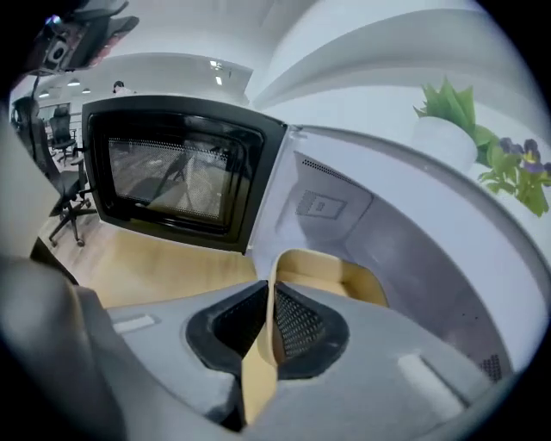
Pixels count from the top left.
pixel (234, 127) camera range:
14.3 centimeters
distance from camera to pixel (200, 268):
22.1 centimeters
closer to viewer pixel (235, 185) vs the tan container at (331, 271):
The tan container at (331, 271)
distance camera to pixel (281, 197):
21.5 centimeters
pixel (337, 263) distance from lens:
15.5 centimeters
depth reading for pixel (298, 270):
15.5 centimeters
pixel (165, 170) range from camera:
16.6 centimeters
